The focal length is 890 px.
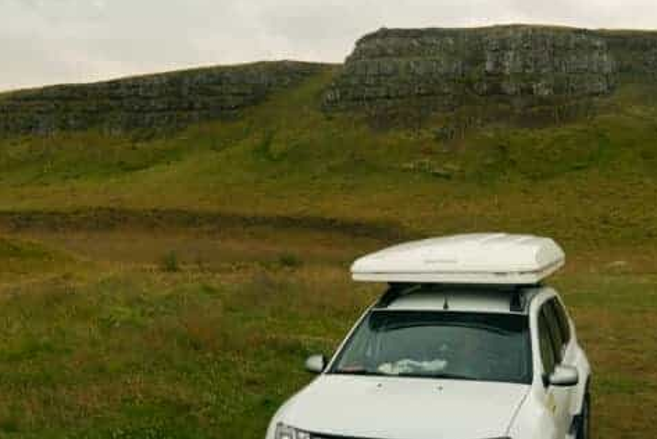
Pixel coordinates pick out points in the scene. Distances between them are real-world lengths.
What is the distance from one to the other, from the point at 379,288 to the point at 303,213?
32.9m

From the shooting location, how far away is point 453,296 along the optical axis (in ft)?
25.6

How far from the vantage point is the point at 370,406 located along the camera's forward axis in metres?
6.32

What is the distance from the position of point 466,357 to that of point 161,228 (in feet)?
149

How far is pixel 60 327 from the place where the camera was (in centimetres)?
1541

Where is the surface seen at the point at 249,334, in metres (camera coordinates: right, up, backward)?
(-1.35, -1.97, -15.19)

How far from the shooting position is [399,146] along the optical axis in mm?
71503

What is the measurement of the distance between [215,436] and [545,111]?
69100 mm

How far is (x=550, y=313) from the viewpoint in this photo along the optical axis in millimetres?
8396

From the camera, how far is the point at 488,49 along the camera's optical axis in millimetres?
80859

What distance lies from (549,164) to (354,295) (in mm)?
47671

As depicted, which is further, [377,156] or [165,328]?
[377,156]

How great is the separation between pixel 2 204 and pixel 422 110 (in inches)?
1377

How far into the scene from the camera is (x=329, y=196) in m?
62.3

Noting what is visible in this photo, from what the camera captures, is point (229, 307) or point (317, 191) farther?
point (317, 191)

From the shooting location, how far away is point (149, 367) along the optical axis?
1285cm

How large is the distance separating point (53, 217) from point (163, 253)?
17266 millimetres

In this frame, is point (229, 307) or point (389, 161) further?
point (389, 161)

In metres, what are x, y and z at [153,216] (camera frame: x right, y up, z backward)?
(-10.58, 0.15, -54.37)

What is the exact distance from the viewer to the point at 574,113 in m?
74.3

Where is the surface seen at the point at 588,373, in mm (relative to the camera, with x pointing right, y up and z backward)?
(2718, -1605, -9121)

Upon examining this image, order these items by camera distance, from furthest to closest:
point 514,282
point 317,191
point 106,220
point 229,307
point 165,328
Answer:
point 317,191, point 106,220, point 229,307, point 165,328, point 514,282

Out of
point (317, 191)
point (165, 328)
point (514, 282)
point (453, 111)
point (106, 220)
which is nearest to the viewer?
point (514, 282)
